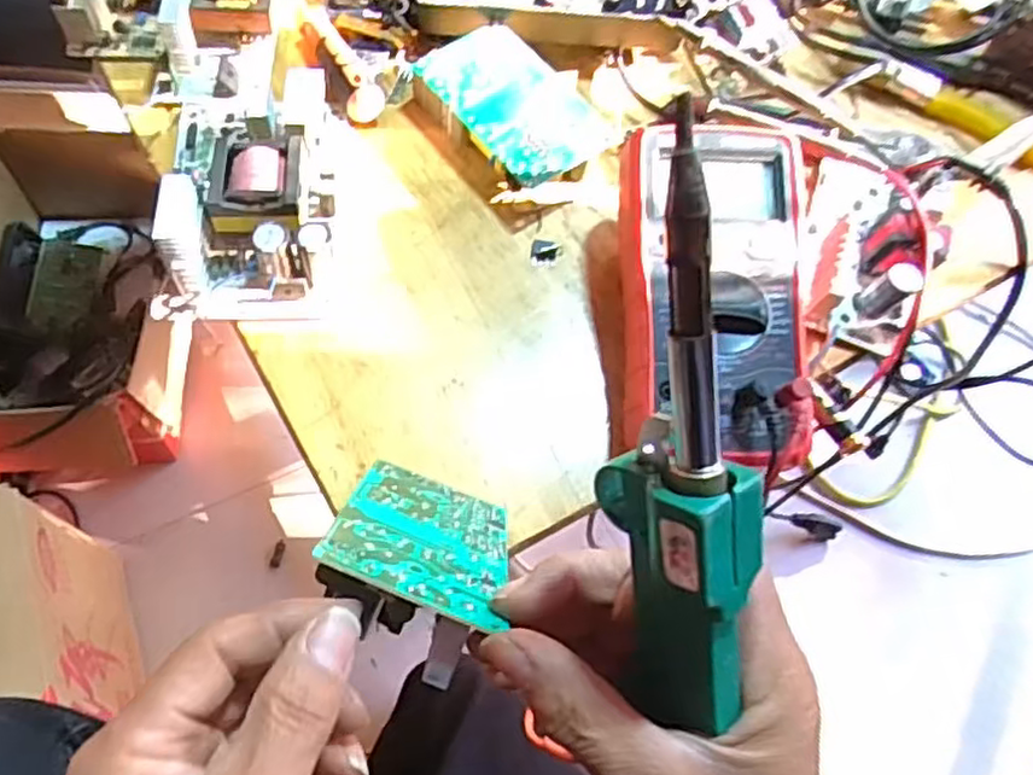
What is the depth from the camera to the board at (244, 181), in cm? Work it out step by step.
Opposite edges: (291, 74), (289, 319)
Real size across the view ≈ 14.5 cm
Size in pixels = √((291 - 289)² + (319 - 74)²) = 245 px
Focal length ≈ 790 px
Depth = focal length × real size / size in pixels = 790 × 14.5 / 245 = 46.8 cm
